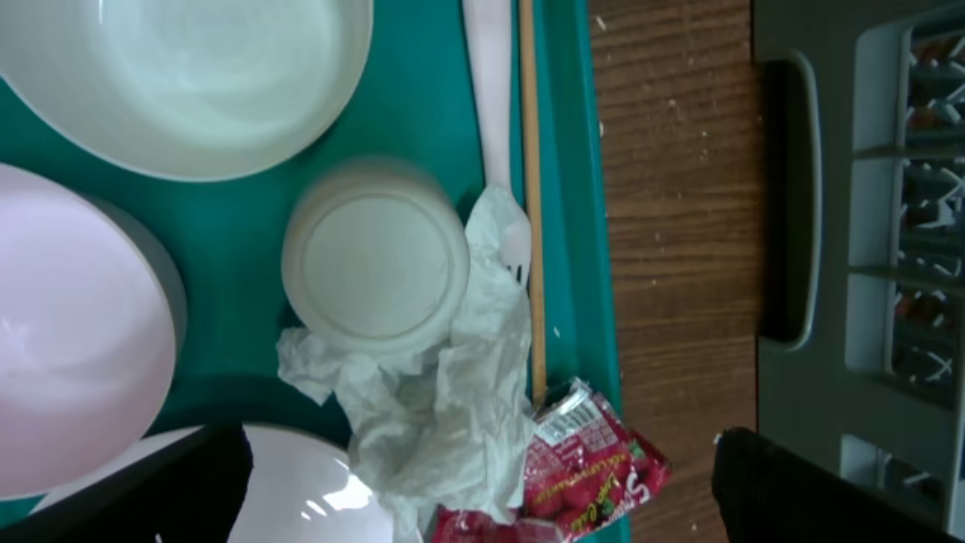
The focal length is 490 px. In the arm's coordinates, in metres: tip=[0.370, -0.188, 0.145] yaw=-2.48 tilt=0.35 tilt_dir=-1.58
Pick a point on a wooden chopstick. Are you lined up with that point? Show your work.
Wooden chopstick: pixel (528, 21)
Going straight down, the gripper lands at: (437, 341)
Gap right in the picture ≈ 0.051 m
Gap up in the picture ≈ 0.120 m
Picture right, in the arm's axes = (cos(yaw), sin(yaw)) = (cos(-2.48), sin(-2.48)) = (-0.789, -0.614)
Picture up, in the arm's axes = (-sin(yaw), cos(yaw)) = (0.614, -0.789)
Move = gap right · picture right + gap up · picture up = 0.051 · (-0.789, -0.614) + 0.120 · (0.614, -0.789) = (0.033, -0.126) m
New position = tip + move = (0.370, -0.188) + (0.033, -0.126) = (0.403, -0.314) m
Distance to move = √(0.033² + (-0.126)²) = 0.130 m
Lined up (within 0.02 m)? 0.130 ≥ 0.02, so no
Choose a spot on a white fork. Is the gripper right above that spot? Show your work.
White fork: pixel (493, 24)
Going straight down, the gripper lands at: (437, 341)
Gap right in the picture ≈ 0.035 m
Gap up in the picture ≈ 0.118 m
Picture right, in the arm's axes = (cos(yaw), sin(yaw)) = (cos(-2.48), sin(-2.48)) = (-0.789, -0.614)
Picture up, in the arm's axes = (-sin(yaw), cos(yaw)) = (0.614, -0.789)
Move = gap right · picture right + gap up · picture up = 0.035 · (-0.789, -0.614) + 0.118 · (0.614, -0.789) = (0.045, -0.115) m
New position = tip + move = (0.370, -0.188) + (0.045, -0.115) = (0.415, -0.303) m
Distance to move = √(0.045² + (-0.115)²) = 0.123 m
Lined up (within 0.02 m)? 0.123 ≥ 0.02, so no
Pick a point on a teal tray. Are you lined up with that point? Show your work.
Teal tray: pixel (219, 220)
Going straight down, the gripper lands at: (437, 341)
Gap right in the picture ≈ -0.085 m
Gap up in the picture ≈ 0.033 m
Picture right, in the arm's axes = (cos(yaw), sin(yaw)) = (cos(-2.48), sin(-2.48)) = (-0.789, -0.614)
Picture up, in the arm's axes = (-sin(yaw), cos(yaw)) = (0.614, -0.789)
Move = gap right · picture right + gap up · picture up = -0.085 · (-0.789, -0.614) + 0.033 · (0.614, -0.789) = (0.087, 0.026) m
New position = tip + move = (0.370, -0.188) + (0.087, 0.026) = (0.457, -0.162) m
Distance to move = √(0.087² + 0.026²) = 0.091 m
Lined up (within 0.02 m)? 0.091 ≥ 0.02, so no
